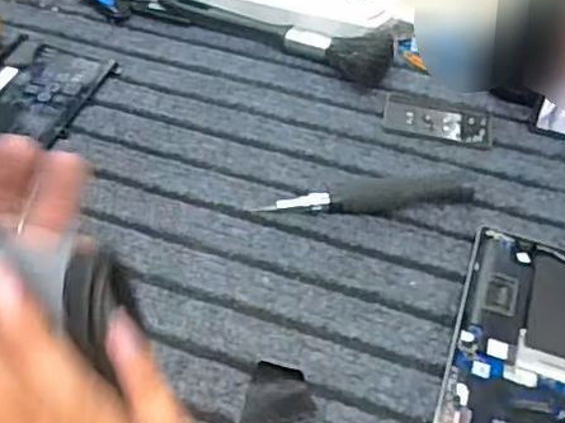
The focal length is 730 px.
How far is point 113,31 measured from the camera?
0.62 metres

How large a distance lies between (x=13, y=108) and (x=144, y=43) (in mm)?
131

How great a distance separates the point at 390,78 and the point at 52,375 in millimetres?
453

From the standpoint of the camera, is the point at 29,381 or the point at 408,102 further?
the point at 408,102

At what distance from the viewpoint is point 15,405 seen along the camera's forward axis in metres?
0.19

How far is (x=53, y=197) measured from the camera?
24.0 cm

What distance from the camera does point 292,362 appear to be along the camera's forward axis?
0.41 metres

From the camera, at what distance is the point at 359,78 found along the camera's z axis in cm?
57.7

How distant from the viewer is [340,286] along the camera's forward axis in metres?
0.45

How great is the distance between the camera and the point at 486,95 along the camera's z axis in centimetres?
59.3

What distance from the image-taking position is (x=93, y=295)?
21.2 cm

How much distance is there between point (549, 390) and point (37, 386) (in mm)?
286

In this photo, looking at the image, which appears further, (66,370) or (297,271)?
(297,271)

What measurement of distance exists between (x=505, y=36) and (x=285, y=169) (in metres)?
0.20

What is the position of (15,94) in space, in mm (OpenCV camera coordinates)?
(-201, -88, 542)

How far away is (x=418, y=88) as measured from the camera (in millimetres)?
601

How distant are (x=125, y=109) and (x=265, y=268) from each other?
185mm

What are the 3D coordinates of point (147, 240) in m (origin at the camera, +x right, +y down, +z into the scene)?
(-0.084, 0.018, 0.455)

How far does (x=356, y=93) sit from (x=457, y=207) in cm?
13.4

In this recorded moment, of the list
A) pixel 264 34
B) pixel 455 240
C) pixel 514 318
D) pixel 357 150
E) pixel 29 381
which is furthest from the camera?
pixel 264 34

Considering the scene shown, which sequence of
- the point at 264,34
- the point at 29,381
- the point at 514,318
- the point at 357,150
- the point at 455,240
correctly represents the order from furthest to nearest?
1. the point at 264,34
2. the point at 357,150
3. the point at 455,240
4. the point at 514,318
5. the point at 29,381

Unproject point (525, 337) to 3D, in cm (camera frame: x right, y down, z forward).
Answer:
(13.5, 7.0, 41.6)

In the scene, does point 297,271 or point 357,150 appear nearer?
point 297,271
